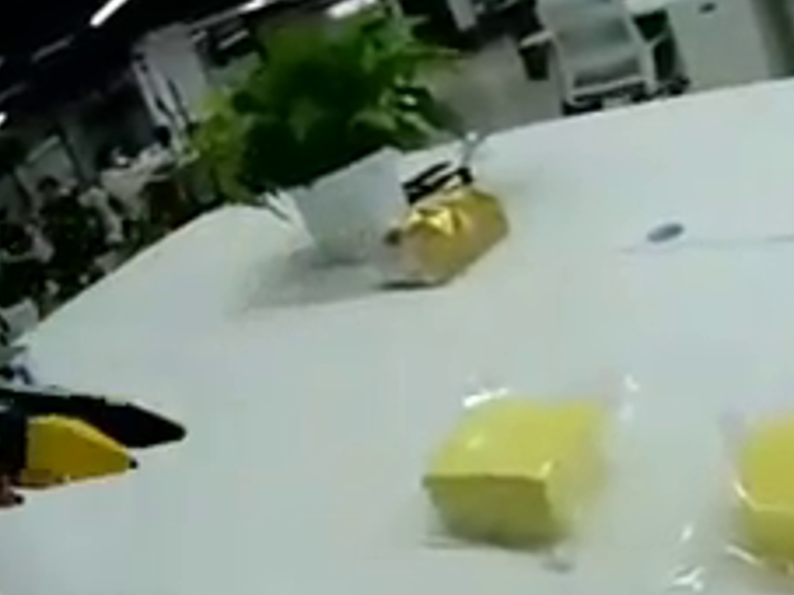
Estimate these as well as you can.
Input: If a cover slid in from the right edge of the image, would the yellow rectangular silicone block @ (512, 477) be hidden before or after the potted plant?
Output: before
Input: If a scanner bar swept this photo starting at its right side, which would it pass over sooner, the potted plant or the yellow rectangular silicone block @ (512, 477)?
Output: the yellow rectangular silicone block
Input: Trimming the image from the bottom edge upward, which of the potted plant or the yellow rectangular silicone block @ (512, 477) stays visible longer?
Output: the potted plant
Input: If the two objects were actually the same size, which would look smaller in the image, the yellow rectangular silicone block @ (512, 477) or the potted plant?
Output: the potted plant
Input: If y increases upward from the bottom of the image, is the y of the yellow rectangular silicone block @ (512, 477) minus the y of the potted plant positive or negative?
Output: negative
